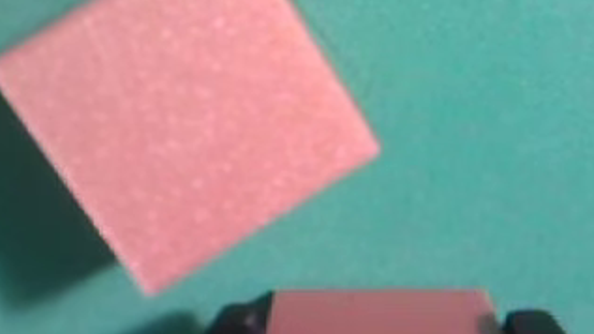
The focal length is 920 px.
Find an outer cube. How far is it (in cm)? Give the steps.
Pixel: (182, 98)
Edge pixels: (65, 183), (306, 31)
Span in the image = √((306 - 65)² + (183 - 31)²) = 285 px
Actual span ≈ 3.0 cm
Distance = focal length · actual span / span in the image = 920 · 3.0 / 285 = 9.7 cm
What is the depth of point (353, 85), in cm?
12.8
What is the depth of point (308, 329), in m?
0.11
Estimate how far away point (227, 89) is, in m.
0.10
